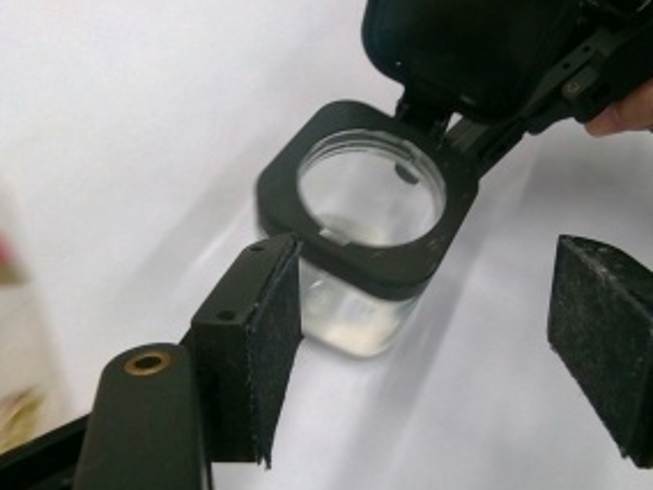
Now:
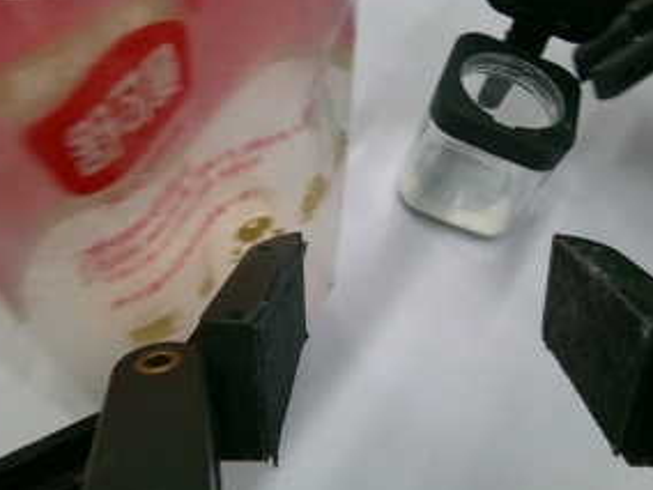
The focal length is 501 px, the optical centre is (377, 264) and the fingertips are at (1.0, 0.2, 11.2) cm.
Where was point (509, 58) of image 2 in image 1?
[392, 138]
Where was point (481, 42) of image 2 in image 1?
[358, 113]
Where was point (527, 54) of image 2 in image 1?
[417, 133]
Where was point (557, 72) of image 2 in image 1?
[447, 159]
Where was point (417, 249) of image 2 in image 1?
[301, 362]
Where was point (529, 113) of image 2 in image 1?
[411, 207]
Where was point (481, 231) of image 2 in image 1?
[361, 351]
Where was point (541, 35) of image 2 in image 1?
[440, 110]
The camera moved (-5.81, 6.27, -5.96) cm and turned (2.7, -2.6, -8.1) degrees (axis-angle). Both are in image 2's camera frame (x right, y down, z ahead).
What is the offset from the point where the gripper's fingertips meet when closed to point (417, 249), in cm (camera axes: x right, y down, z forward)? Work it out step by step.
Same point in image 1: (301, 362)
Lens distortion: small
Without the rotation = (301, 362) rotated by (-2.7, 2.6, 8.1) degrees = (309, 376)
Parallax in y = 376 - 249 = 127 px
Pixels from centre = 376 - 264 = 112 px
Depth = (focal length · move down - pixels from centre · move ahead) / parallax = (501 · 6.27 - 112 · (-5.96)) / 127 = (3141.27 - (-667.52)) / 127 = 3808.79 / 127 = 30.0 cm
Right of the camera = (x - centre x) · depth / focal length = (417 - 377) · 30.0 / 501 = 2.4 cm
Down from the camera = (y - centre y) · depth / focal length = (249 - 264) · 30.0 / 501 = -0.9 cm
Offset = (right, down, depth) - fingertips = (2.4, -0.9, 30.0) - (1.0, 0.2, 11.2) = (1.4, -1.1, 18.8) cm
If I closed now, would that point be between the fingertips? no
